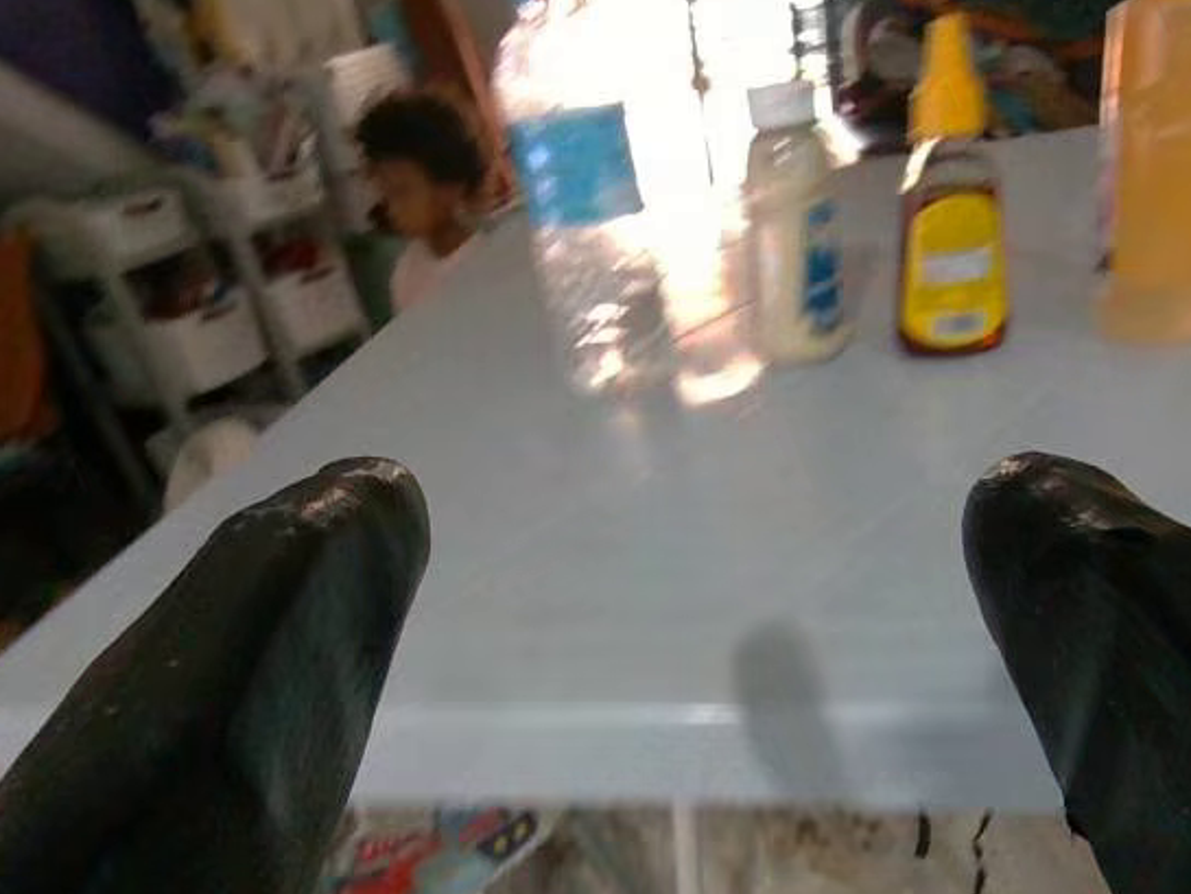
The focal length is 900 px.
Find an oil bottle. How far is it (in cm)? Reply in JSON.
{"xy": [951, 291], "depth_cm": 42.3}
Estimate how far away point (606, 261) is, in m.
0.443
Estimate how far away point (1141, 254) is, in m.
0.402
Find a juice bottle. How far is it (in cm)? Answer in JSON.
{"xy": [1181, 42], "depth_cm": 36.3}
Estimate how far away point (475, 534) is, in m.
0.369
